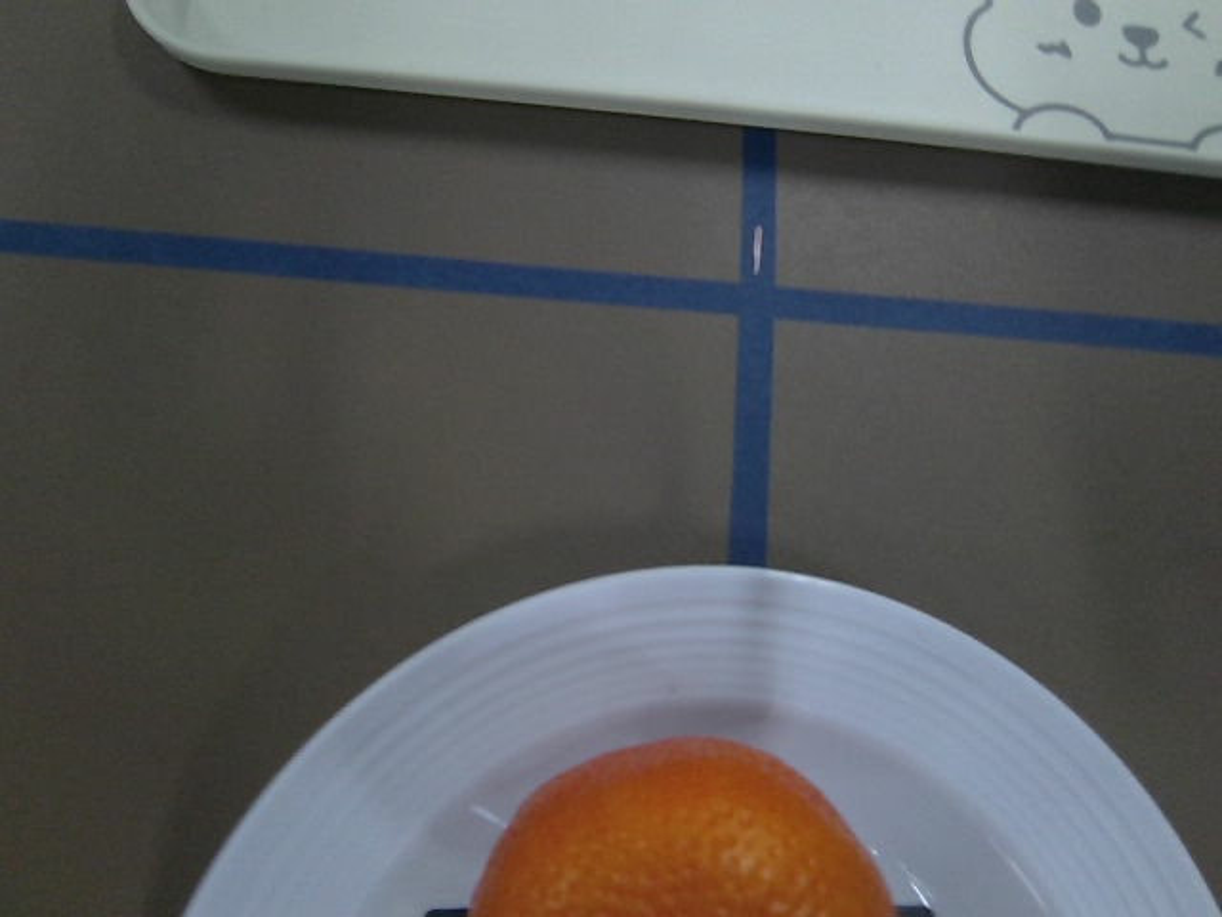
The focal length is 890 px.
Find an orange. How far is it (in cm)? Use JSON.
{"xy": [690, 826], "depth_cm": 13.6}
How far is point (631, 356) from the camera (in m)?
0.242
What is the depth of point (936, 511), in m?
0.236
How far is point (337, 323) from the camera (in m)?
0.240
